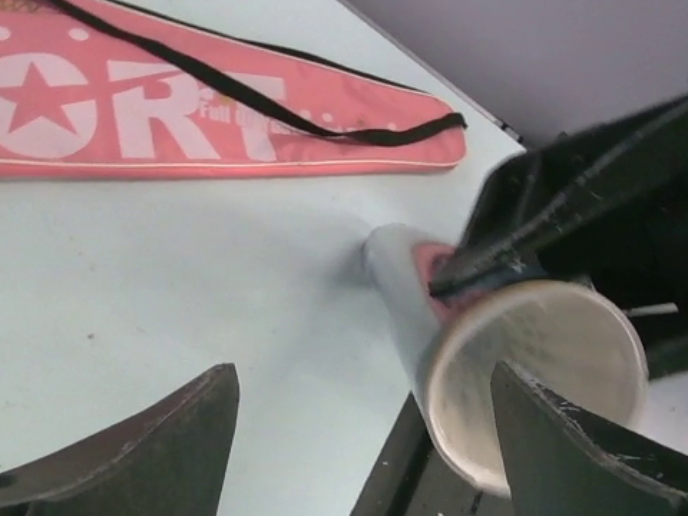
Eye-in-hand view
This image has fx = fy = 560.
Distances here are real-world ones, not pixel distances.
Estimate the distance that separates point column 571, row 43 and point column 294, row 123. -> I'd say 383mm.
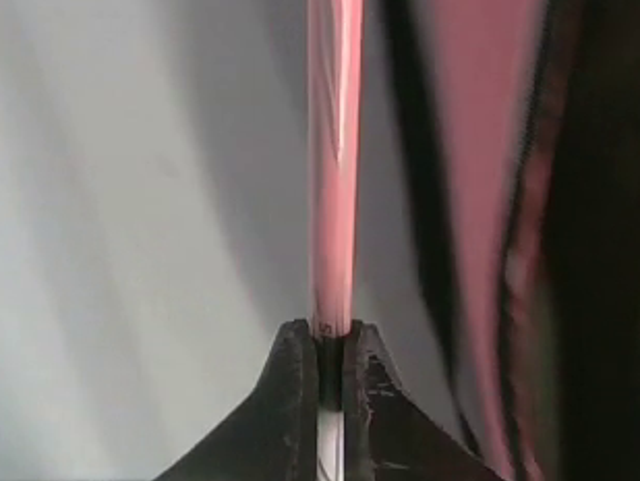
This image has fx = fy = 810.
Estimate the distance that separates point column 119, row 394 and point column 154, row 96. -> I'd say 130mm.
